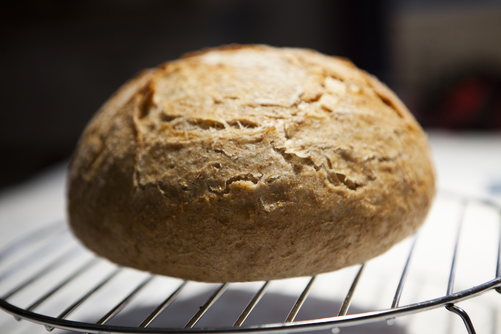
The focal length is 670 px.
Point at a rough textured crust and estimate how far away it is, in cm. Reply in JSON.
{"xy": [249, 168], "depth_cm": 37.2}
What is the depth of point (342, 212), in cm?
37.5
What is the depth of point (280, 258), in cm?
37.5
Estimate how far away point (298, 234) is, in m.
0.372
